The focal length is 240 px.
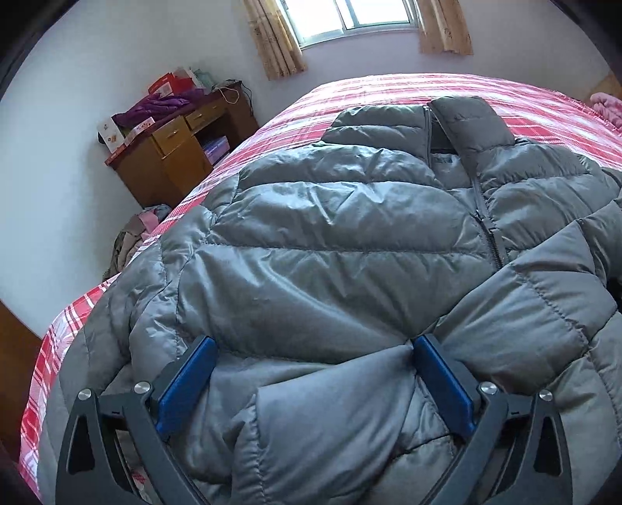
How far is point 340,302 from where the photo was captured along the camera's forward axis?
0.339ft

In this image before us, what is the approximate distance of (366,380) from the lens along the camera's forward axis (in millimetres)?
83

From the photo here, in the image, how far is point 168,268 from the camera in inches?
5.12

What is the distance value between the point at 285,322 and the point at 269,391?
3.0 cm

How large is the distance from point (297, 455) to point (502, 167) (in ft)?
0.733

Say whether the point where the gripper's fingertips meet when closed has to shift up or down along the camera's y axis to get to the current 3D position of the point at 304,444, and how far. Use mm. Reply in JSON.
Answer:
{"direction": "down", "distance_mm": 24}

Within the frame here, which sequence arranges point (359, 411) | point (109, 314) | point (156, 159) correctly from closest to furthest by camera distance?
point (359, 411), point (109, 314), point (156, 159)

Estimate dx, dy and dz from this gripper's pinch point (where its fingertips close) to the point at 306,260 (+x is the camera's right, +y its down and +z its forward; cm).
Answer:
(-0.3, -3.9, -1.4)

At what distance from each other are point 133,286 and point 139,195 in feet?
5.707

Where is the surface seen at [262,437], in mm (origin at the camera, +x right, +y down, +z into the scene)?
(-18, 59, 66)

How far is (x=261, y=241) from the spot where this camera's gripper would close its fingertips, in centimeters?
5.8

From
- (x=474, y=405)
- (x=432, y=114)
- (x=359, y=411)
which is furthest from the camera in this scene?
(x=432, y=114)

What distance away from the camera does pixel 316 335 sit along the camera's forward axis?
0.313ft

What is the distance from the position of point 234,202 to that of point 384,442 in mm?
178

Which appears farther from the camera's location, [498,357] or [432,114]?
[432,114]

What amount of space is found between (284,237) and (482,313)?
0.107 meters

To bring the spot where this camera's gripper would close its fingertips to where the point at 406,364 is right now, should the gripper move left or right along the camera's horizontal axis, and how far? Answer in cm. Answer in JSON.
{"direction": "right", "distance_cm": 4.0}

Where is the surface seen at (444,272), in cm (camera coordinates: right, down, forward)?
(6.1, 0.2, 10.1)

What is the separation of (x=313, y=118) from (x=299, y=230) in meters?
0.390

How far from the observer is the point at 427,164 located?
0.536 feet

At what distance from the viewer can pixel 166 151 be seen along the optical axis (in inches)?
42.34

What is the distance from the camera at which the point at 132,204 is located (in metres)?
1.361

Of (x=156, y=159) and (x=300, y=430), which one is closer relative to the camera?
(x=300, y=430)

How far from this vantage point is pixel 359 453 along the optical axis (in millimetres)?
62

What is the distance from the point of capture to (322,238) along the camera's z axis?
0.126m

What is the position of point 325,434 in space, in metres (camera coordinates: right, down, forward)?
(0.004, 0.056, 0.067)

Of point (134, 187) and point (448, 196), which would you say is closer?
point (448, 196)
